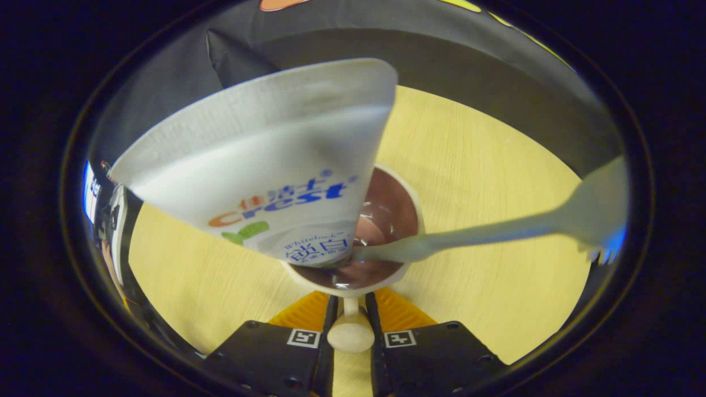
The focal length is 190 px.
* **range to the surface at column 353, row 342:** 2 inches
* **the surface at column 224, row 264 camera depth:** 7 inches
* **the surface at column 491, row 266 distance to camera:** 6 inches
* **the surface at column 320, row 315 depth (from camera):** 3 inches
